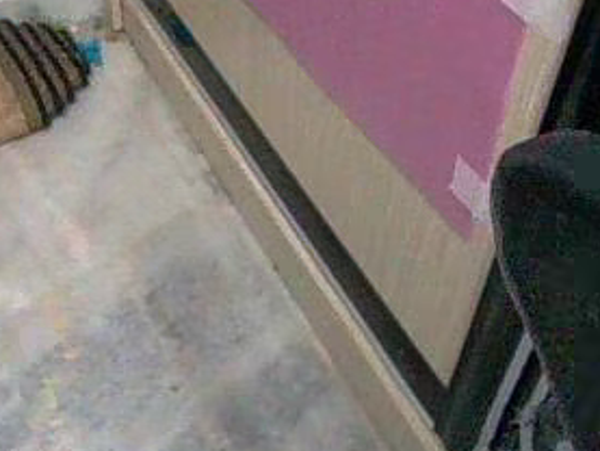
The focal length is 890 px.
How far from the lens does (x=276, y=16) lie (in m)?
0.801

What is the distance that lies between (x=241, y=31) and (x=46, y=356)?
0.390m

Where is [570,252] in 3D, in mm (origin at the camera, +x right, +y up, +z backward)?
(25, -2, -89)

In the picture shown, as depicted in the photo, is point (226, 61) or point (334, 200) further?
point (226, 61)

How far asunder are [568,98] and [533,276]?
16.96 inches

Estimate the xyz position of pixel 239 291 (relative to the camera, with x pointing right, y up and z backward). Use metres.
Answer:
(-0.067, -0.070, -0.963)

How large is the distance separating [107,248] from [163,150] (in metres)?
0.161

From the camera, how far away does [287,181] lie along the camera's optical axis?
3.038 ft

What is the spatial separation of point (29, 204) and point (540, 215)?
997 mm

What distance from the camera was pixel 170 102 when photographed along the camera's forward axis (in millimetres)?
1131

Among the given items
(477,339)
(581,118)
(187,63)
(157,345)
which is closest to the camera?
(581,118)

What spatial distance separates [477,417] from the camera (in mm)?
731

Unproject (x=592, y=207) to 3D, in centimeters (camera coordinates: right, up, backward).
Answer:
(2.6, 0.2, -8.5)

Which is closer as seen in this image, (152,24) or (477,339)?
(477,339)

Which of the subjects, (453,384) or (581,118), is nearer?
(581,118)

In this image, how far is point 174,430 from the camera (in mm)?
863

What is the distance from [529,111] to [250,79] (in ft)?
1.391

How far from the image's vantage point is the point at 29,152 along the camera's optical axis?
1.083 m

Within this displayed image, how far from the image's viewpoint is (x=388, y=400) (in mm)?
833

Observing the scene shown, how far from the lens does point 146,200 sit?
40.82 inches

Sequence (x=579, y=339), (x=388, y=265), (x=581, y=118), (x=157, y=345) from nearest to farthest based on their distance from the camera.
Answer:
(x=579, y=339) < (x=581, y=118) < (x=388, y=265) < (x=157, y=345)

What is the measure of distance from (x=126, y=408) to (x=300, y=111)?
0.334 metres

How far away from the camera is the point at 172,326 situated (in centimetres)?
93.2
